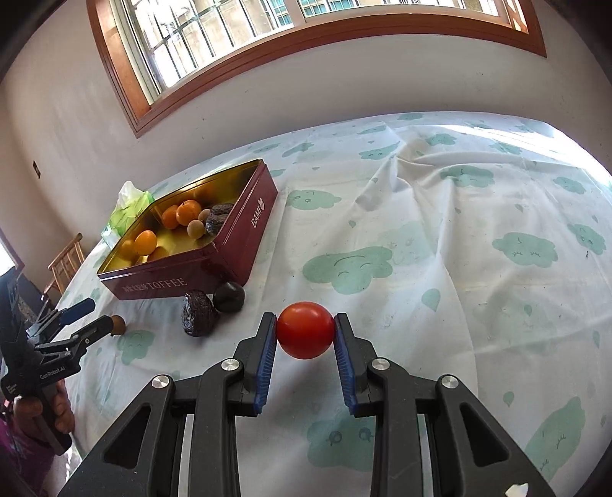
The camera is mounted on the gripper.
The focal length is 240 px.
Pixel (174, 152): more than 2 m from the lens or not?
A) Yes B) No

B

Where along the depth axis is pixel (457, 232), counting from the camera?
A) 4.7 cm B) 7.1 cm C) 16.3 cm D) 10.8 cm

C

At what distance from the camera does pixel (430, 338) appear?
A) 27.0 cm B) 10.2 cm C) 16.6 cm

B

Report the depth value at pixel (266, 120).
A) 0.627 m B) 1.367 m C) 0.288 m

A

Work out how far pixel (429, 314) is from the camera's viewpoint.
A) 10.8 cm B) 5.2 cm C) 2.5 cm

A

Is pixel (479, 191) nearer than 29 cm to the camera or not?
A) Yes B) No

A

